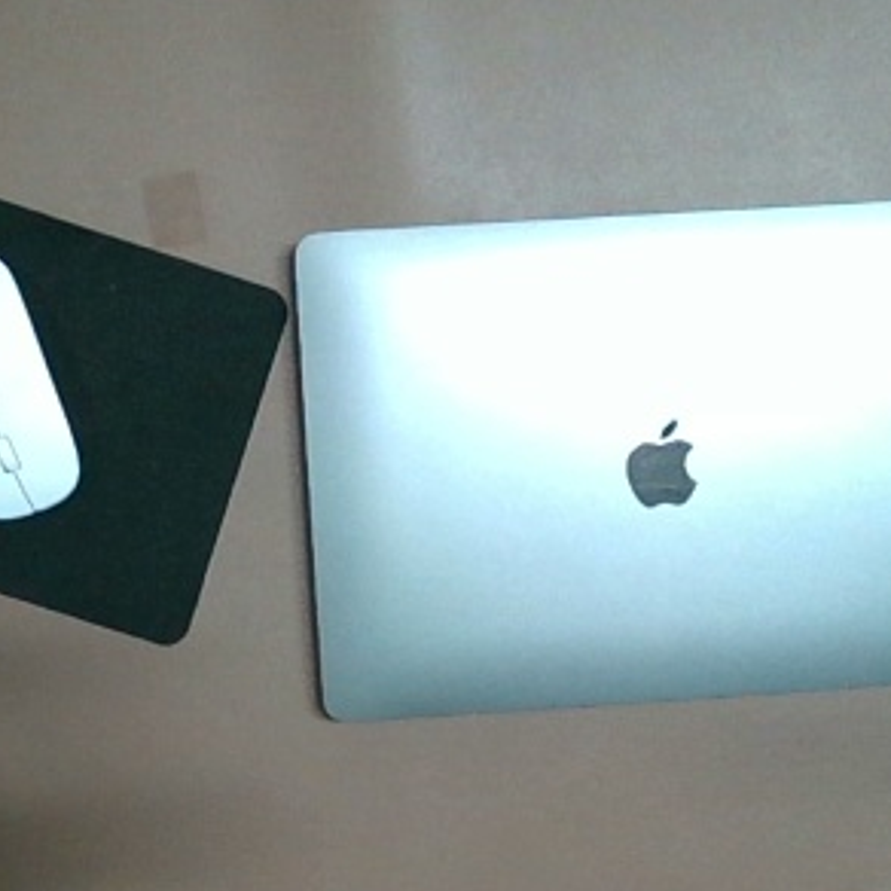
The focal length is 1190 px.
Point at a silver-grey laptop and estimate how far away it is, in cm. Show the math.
Position in the image: (639, 456)
Edge pixels: (646, 218), (671, 696)
Size in the image = sqrt((671 - 646)**2 + (696 - 218)**2) = 479 px
True size ~ 20.8 cm
Distance from the camera = focal length * true size / size in the image = 1190 * 20.8 / 479 = 51.7 cm
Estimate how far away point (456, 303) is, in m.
0.502
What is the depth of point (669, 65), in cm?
49.6
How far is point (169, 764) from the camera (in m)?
0.534
